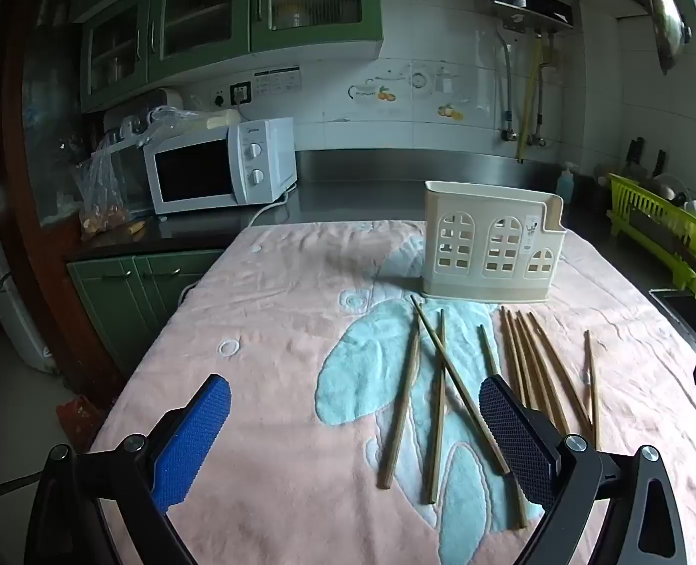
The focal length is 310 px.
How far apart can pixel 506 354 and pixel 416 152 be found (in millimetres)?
966

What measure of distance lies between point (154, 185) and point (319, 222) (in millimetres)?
612

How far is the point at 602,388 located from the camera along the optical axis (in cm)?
23.8

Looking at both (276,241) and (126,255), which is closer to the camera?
(276,241)

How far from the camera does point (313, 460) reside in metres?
0.21

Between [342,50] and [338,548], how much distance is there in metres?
1.10

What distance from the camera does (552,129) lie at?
37.72 inches

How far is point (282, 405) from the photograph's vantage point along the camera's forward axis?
0.861 feet

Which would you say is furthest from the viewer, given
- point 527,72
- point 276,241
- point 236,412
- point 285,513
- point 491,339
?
point 527,72

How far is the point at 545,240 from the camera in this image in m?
0.34

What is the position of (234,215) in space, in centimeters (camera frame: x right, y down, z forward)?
(-31.8, -18.9, 81.6)

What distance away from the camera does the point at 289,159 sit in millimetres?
976

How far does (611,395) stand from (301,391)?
33.3cm

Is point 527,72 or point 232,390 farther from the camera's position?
point 527,72

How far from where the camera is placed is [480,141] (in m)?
1.05

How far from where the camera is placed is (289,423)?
0.25 m

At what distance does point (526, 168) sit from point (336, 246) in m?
0.99

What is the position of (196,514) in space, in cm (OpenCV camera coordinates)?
(-11.7, 17.4, 16.4)

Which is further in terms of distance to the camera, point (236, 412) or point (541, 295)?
point (541, 295)

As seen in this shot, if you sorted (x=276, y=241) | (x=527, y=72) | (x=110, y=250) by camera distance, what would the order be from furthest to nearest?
(x=527, y=72)
(x=110, y=250)
(x=276, y=241)

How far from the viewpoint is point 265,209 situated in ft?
2.48

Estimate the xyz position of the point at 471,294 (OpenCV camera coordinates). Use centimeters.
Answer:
(16.4, 1.6, 38.9)

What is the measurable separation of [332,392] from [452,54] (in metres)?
1.20
